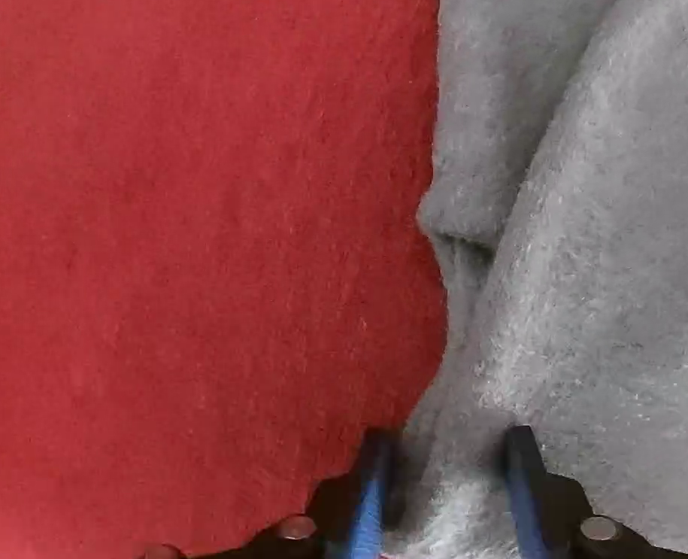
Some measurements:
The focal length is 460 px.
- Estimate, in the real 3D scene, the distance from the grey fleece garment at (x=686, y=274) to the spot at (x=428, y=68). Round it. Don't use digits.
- twelve centimetres
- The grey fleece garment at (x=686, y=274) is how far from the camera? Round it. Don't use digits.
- twelve centimetres
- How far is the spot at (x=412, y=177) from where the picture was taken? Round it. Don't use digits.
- fifteen centimetres
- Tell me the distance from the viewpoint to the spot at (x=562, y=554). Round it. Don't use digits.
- six centimetres
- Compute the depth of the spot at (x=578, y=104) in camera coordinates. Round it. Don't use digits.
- twelve centimetres
